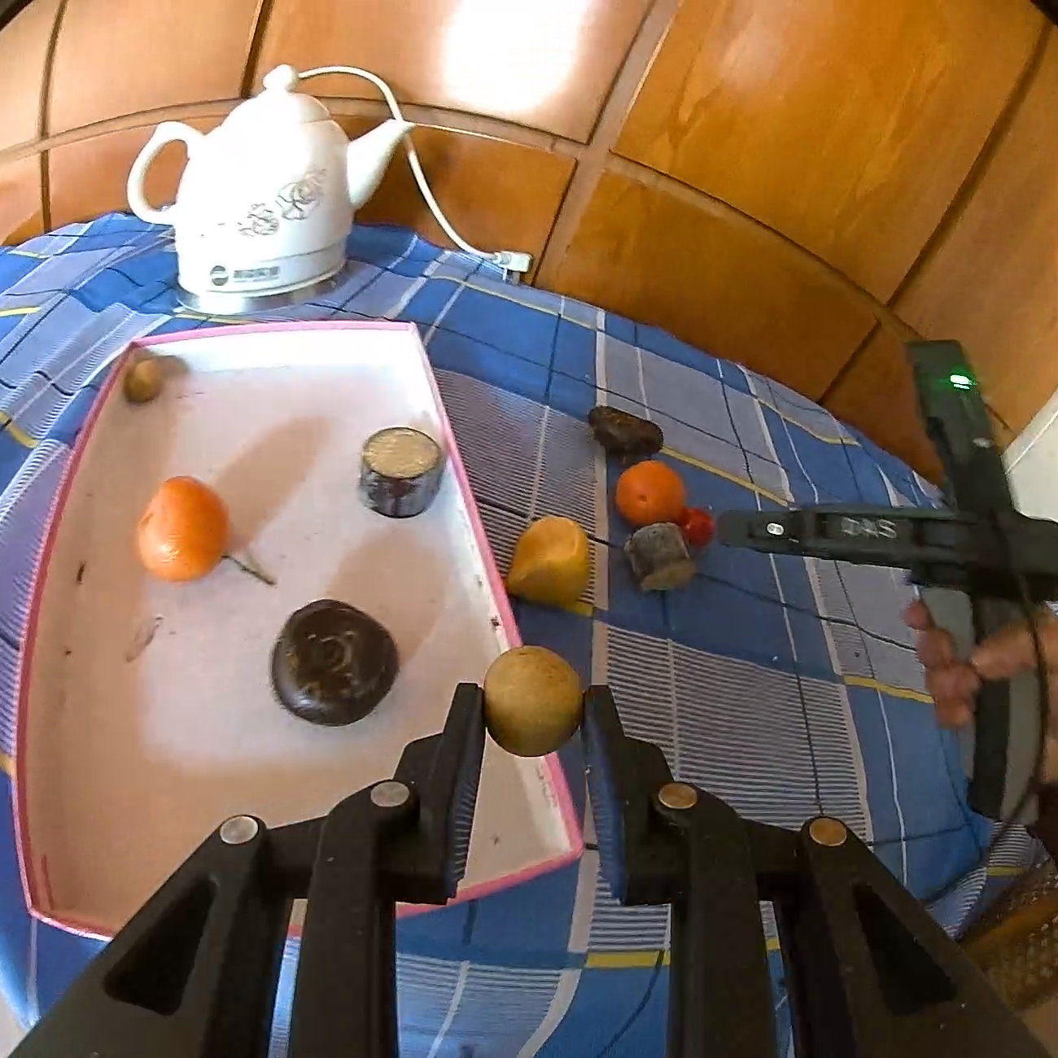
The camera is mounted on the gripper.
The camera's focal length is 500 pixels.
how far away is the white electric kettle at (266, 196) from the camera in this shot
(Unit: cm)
23.9 cm or so.
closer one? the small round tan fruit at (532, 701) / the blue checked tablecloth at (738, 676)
I'd say the small round tan fruit.
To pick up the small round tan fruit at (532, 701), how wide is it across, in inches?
Approximately 0.9 in.
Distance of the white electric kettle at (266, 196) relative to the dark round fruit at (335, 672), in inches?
I'd say 12.9 in.
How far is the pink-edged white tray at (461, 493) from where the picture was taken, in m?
Around 0.217 m.
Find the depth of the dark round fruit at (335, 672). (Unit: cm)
That's 15.5 cm.
